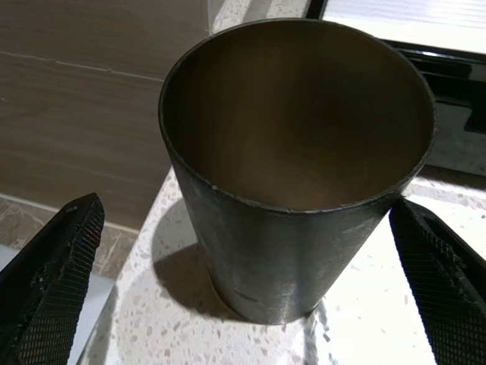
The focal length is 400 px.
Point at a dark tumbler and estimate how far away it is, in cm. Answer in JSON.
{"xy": [298, 104], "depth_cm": 15.7}
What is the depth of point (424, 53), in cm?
19.1
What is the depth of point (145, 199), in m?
0.480
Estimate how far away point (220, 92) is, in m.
0.149
